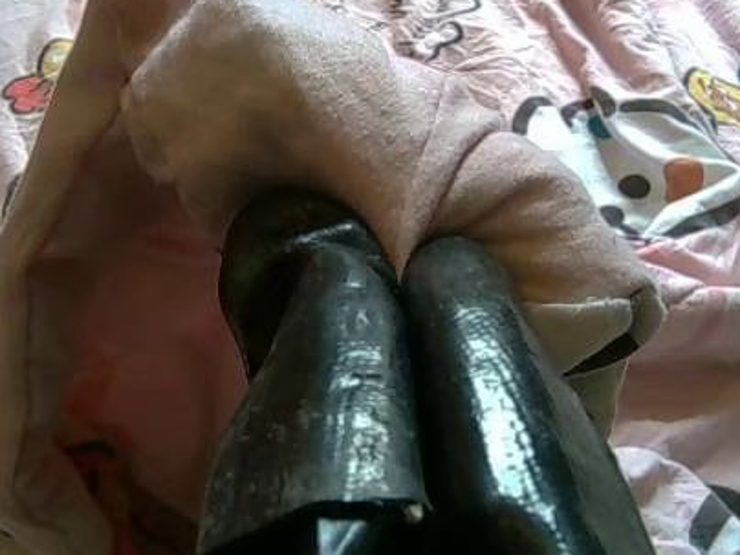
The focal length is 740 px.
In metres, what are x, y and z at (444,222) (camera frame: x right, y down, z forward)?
(0.009, -0.007, 0.091)

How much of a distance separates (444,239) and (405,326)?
22 millimetres

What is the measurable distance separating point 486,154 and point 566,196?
12 mm

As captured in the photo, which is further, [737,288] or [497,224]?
[737,288]

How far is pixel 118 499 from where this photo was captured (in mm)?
237

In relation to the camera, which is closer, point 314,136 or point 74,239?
point 314,136

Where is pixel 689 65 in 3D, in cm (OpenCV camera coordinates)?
(25.1, -16.7, 56.9)

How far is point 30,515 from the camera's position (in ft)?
0.61

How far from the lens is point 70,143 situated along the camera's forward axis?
118mm

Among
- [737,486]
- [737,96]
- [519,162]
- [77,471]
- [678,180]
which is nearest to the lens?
[519,162]

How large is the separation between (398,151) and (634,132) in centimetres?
44.5

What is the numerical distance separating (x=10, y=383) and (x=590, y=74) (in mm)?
494

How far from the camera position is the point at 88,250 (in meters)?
0.14

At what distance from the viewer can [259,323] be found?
79 mm

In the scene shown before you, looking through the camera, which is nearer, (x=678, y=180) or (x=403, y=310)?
(x=403, y=310)

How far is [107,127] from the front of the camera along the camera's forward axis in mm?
116

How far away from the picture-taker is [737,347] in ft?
1.21

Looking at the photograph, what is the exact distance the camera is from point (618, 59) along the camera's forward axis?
1.809 feet

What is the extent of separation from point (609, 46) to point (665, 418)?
327 mm

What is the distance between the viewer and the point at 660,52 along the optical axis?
0.54 metres

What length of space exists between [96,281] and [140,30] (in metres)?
0.06

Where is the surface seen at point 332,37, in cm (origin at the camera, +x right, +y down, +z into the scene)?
(-0.5, -3.2, 9.5)

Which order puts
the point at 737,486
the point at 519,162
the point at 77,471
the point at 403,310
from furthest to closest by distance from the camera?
1. the point at 737,486
2. the point at 77,471
3. the point at 519,162
4. the point at 403,310
